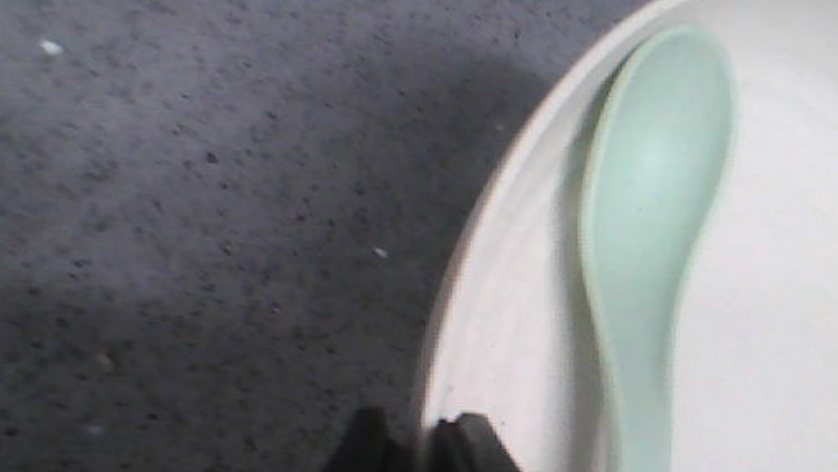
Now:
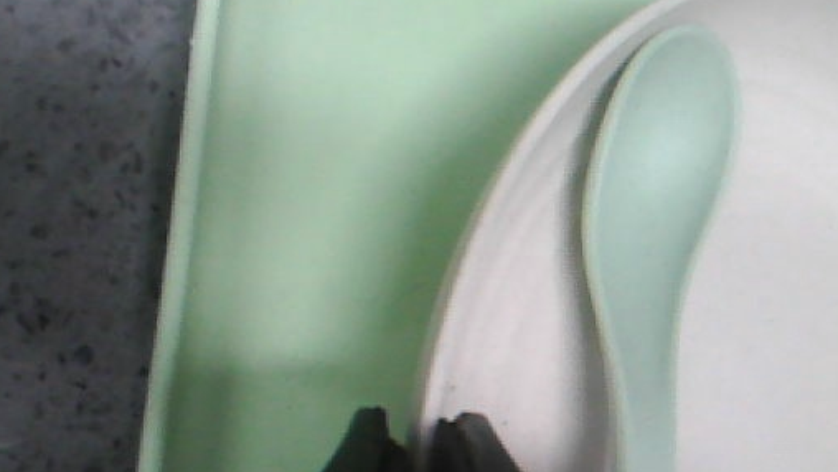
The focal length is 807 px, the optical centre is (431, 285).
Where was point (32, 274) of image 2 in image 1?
hidden
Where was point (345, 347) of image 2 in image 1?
out of view
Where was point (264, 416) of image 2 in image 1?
out of view
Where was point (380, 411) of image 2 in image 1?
on the gripper
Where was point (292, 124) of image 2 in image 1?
hidden
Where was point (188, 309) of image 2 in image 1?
hidden
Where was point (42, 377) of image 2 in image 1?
out of view
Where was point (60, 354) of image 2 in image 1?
out of view
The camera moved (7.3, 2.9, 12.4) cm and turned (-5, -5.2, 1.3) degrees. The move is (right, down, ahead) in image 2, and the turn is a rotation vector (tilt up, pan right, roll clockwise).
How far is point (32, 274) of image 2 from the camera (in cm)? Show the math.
In image 1: hidden, so can't triangulate
Depth by eye ≈ 13.1 cm
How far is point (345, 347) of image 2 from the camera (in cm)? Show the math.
In image 1: out of view, so can't triangulate
Depth by eye ≈ 15.3 cm
